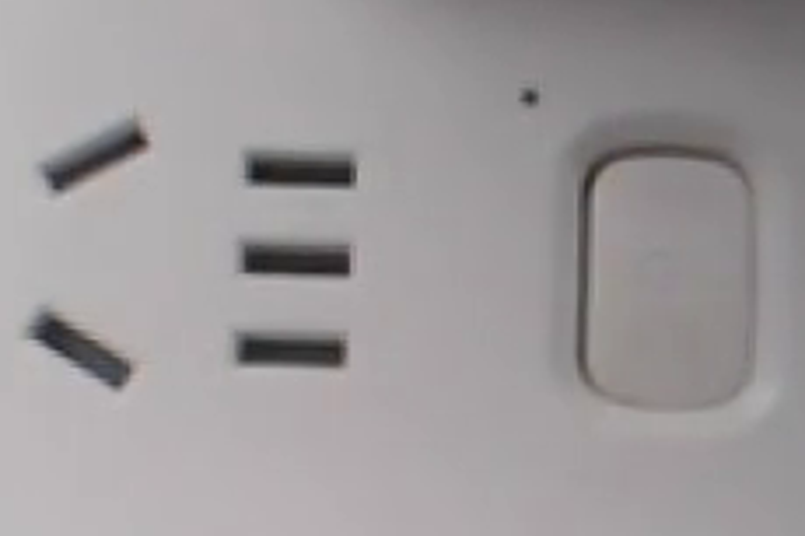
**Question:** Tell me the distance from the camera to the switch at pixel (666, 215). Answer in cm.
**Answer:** 11.4

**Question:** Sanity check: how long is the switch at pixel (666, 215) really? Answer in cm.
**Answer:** 1.7

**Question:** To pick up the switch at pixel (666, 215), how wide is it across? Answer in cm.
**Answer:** 1.1

